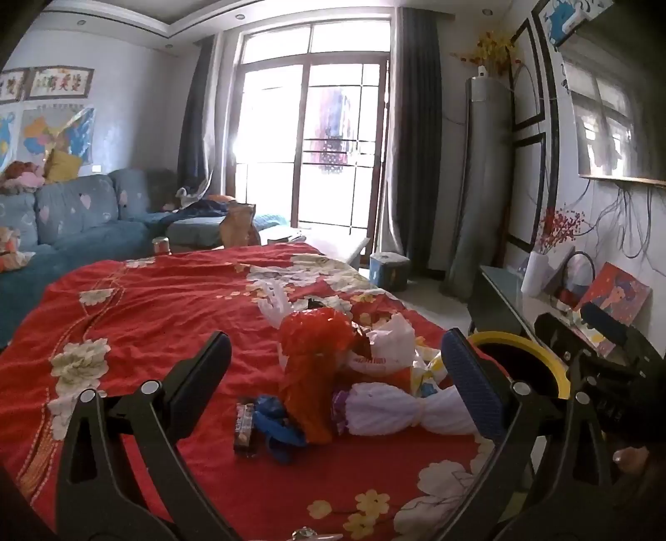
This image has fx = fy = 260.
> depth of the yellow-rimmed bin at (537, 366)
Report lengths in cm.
Estimated at 40.8 cm.
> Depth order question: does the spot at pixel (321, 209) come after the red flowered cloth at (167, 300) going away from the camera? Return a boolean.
true
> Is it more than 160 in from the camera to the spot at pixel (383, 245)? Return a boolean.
false
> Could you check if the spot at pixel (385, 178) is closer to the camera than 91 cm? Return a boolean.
false
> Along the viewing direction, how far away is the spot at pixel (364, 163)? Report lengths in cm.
I'd estimate 234.1 cm.
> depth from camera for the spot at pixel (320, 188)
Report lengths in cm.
Somewhere near 253.1 cm.
